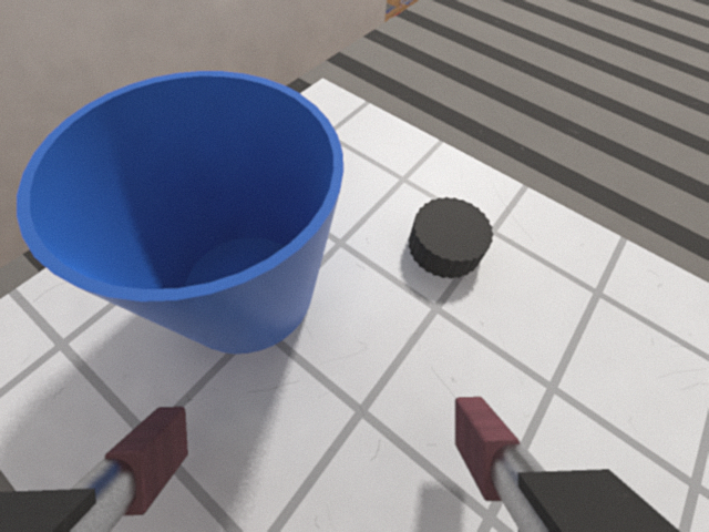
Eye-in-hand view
Q: checking depth order, point [589, 142] or the cap at [450, 237] nearer the camera?
A: The cap at [450, 237]
Q: If I'm looking through this camera, how far away is the cup at [189, 204]?
A: 160 millimetres
Q: How much distance separates the camera from point [412, 286]?
A: 181 millimetres
Q: Can you tell me which is farther away, point [304, 367] or point [641, 286]?
A: Point [641, 286]
Q: Check whether the distance from the camera to point [111, 10] is below 300 millimetres.
A: Nope
Q: What's the range from the camera to point [13, 44]?
A: 400 millimetres
Q: Find the depth of point [452, 229].
A: 179 millimetres
